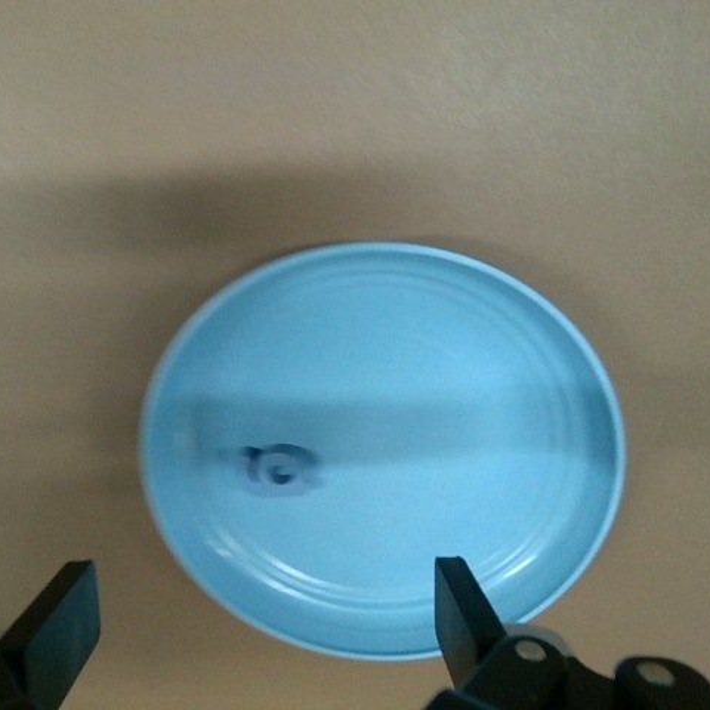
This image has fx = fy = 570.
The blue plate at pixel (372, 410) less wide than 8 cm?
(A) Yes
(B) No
B
